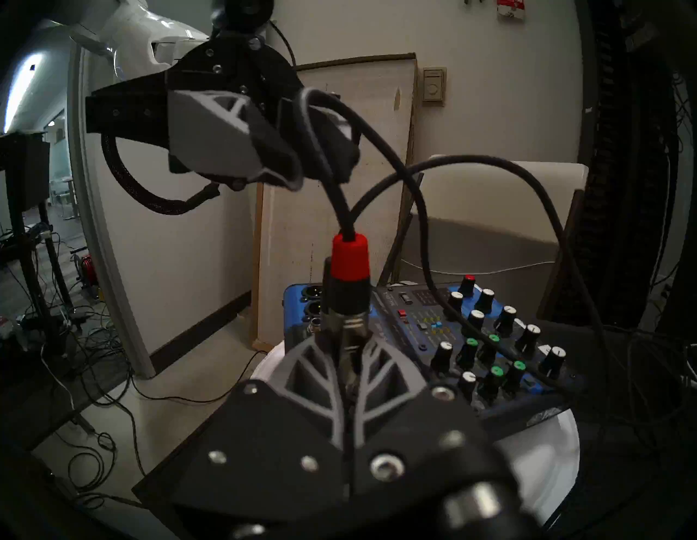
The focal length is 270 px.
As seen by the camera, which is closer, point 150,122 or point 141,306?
point 150,122

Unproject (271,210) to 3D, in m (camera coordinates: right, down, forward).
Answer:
(-0.314, -0.227, 1.128)

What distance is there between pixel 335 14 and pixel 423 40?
38.6 centimetres

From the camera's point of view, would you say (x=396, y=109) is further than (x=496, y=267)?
No

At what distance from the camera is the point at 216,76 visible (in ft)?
0.387

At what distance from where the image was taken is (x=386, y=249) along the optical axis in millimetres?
968

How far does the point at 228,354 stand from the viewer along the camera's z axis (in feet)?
3.871

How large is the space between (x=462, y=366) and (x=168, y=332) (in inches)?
50.49

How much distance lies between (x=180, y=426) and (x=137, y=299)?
50.5cm

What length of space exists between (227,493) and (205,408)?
1107 mm

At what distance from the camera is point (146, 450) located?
71.0 cm

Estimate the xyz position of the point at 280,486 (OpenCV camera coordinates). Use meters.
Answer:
(-0.013, 0.046, 0.048)

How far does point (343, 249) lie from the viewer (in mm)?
96

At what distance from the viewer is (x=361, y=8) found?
34.69 inches

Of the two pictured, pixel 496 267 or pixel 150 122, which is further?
pixel 496 267

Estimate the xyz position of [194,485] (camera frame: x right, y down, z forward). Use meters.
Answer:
(-0.032, 0.047, 0.046)

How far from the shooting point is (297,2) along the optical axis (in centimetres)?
95.1

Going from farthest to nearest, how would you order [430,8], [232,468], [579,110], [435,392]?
[430,8] → [579,110] → [435,392] → [232,468]

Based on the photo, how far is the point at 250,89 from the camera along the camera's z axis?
0.130m

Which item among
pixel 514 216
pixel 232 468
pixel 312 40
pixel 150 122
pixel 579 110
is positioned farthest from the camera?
pixel 312 40

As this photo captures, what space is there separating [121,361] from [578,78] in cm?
215.3

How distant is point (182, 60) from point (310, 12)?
127.5 centimetres

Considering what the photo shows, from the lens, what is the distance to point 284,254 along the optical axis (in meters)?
1.131
